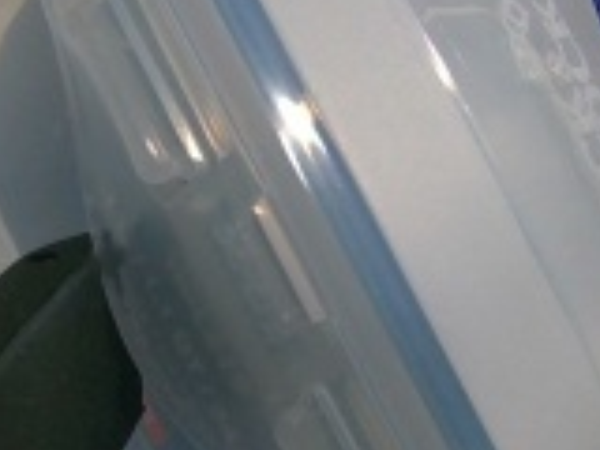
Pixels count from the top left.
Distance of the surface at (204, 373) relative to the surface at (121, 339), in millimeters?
12 mm.

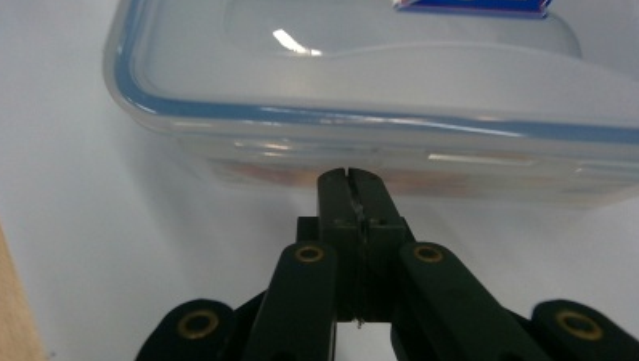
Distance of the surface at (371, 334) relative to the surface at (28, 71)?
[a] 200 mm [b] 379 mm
[a] 200 mm

